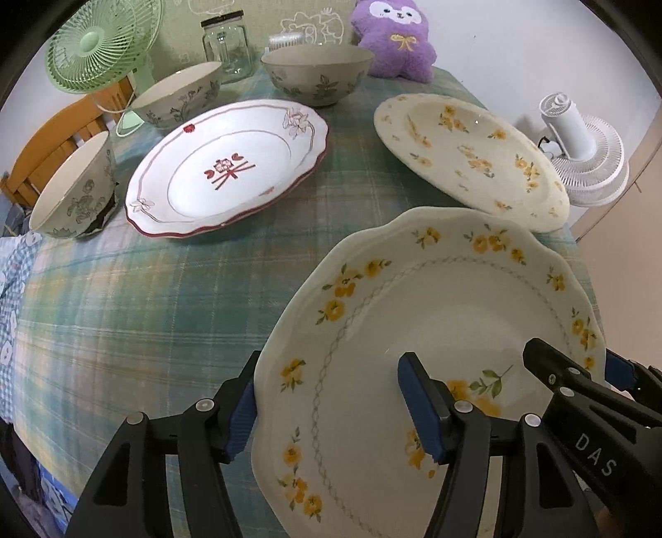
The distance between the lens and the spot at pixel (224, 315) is 143 mm.
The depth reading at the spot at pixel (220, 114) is 194 mm.
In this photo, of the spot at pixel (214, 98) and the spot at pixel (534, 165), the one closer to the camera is the spot at pixel (534, 165).
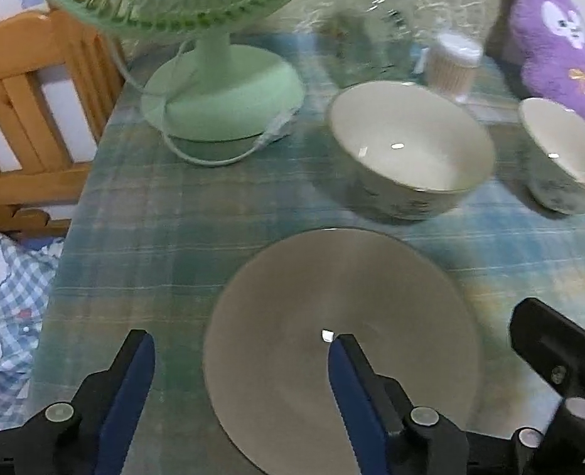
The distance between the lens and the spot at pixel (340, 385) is 103 mm.
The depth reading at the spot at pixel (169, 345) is 221 mm.
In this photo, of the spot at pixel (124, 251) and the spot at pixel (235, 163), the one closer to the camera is the spot at pixel (124, 251).
